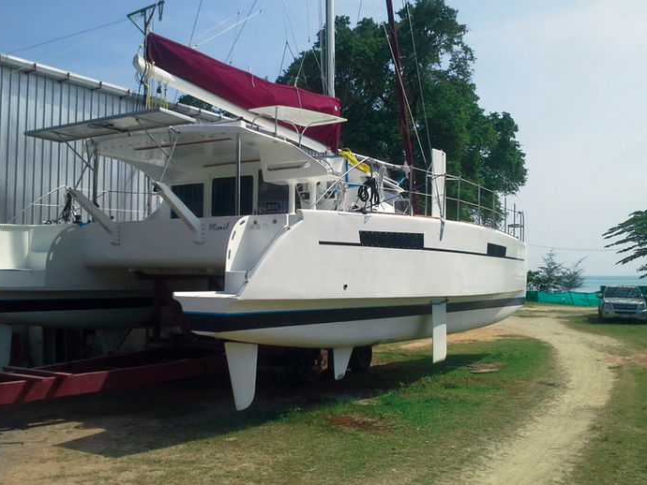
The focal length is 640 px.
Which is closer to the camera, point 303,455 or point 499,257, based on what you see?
point 303,455

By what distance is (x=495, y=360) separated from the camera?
11.3 metres

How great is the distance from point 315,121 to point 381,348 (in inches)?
233

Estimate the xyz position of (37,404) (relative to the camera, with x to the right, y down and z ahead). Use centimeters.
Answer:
(-344, 195, 768)

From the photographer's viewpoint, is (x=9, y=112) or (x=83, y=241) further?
(x=9, y=112)

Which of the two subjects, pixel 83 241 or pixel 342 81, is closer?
pixel 83 241

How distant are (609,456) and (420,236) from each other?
10.7 feet

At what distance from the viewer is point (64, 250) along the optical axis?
791 centimetres

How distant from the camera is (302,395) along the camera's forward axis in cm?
812

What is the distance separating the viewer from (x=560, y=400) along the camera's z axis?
7.92 metres

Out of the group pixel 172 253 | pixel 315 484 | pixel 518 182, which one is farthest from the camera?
pixel 518 182

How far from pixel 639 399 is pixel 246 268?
5186 mm

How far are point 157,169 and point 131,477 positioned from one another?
4826 mm

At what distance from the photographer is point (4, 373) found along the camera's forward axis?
20.3ft

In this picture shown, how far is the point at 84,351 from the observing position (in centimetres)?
955

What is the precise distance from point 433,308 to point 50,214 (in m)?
6.34

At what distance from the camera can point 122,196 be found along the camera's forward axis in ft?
37.7

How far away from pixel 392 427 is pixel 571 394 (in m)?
3.12

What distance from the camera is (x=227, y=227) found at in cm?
671

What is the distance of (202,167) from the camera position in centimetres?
856

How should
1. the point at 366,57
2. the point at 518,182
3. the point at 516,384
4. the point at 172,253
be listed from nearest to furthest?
1. the point at 172,253
2. the point at 516,384
3. the point at 366,57
4. the point at 518,182

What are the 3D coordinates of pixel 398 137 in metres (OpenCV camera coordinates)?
(3.07, -4.30, 26.01)

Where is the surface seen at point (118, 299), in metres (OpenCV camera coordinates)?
(-2.79, 0.77, 8.67)
